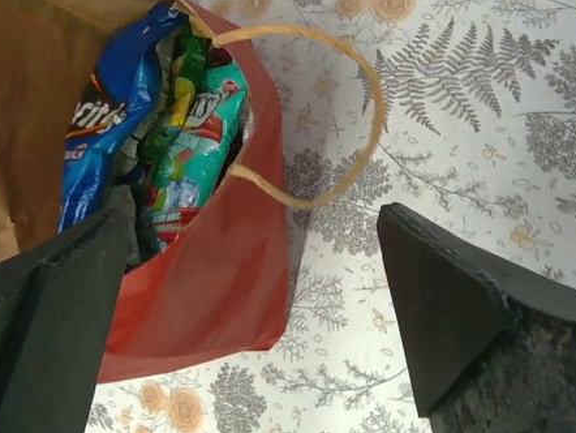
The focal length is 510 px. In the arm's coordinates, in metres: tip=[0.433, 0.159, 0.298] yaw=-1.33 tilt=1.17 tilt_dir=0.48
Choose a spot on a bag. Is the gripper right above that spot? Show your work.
Bag: pixel (14, 20)
Spot straight below the gripper: (440, 248)
Offset right in the picture ≈ -0.283 m
Offset up in the picture ≈ 0.182 m
Picture right, in the arm's axes = (cos(yaw), sin(yaw)) = (cos(-1.33), sin(-1.33)) = (0.238, -0.971)
Picture up, in the arm's axes = (-sin(yaw), cos(yaw)) = (0.971, 0.238)
Move = offset right × picture right + offset up × picture up = -0.283 × (0.238, -0.971) + 0.182 × (0.971, 0.238) = (0.109, 0.318) m
Goal = tip + move = (0.433, 0.159) + (0.109, 0.318) = (0.542, 0.477) m
Length of the move = √(0.109² + 0.318²) = 0.336 m
Lined up (within 0.02 m)? 0.336 ≥ 0.02, so no
